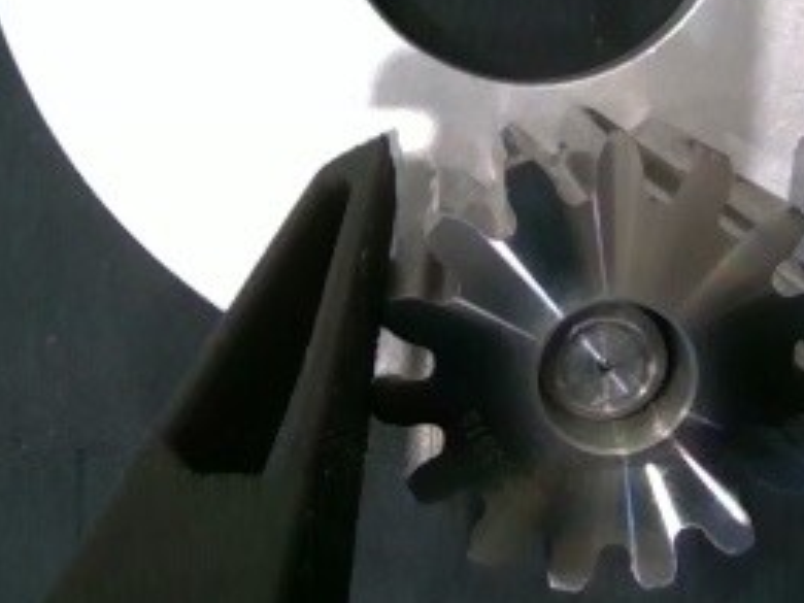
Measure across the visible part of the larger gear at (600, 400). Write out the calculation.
Actual size ≈ 4.7 cm
Edges: (561, 589), (649, 168)
Size in pixels = √((649 - 561)² + (589 - 168)²) = 430 px
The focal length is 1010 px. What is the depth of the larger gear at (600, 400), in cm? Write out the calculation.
Distance = focal length · actual size / size in pixels = 1010 · 4.7 / 430 = 11.0 cm
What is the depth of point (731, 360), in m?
0.105
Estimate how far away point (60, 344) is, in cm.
14.1
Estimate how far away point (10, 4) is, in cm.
12.6
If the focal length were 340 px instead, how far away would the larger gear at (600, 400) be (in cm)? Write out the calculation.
Distance = focal length · actual size / size in pixels = 340 · 4.7 / 430 = 3.7 cm
